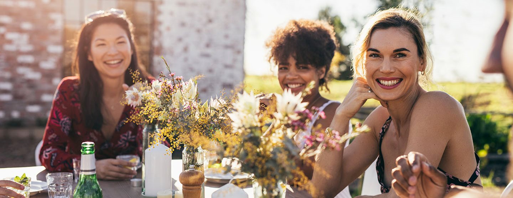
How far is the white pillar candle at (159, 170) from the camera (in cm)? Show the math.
Edges: (157, 144), (156, 196)
Physical span: about 25.8 cm
Span in the image = sqrt((157 - 156)^2 + (196 - 144)^2) = 52 px
Focal length: about 450 px
Depth = focal length * physical span / span in the image = 450 * 25.8 / 52 = 223.3 cm
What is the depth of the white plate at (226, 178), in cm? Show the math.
Edges: (204, 172), (249, 177)
Physical span: about 26.2 cm
Span in the image = sqrt((249 - 204)^2 + (177 - 172)^2) = 45 px
Depth = focal length * physical span / span in the image = 450 * 26.2 / 45 = 262.0 cm
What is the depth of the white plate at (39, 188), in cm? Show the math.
Edges: (30, 188), (47, 188)
Physical span: about 9.1 cm
Span in the image = 47 - 30 = 17 px
Depth = focal length * physical span / span in the image = 450 * 9.1 / 17 = 240.9 cm
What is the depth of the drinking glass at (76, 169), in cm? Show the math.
Edges: (76, 158), (76, 182)
Physical span: about 13.9 cm
Span in the image = 182 - 158 = 24 px
Depth = focal length * physical span / span in the image = 450 * 13.9 / 24 = 260.6 cm
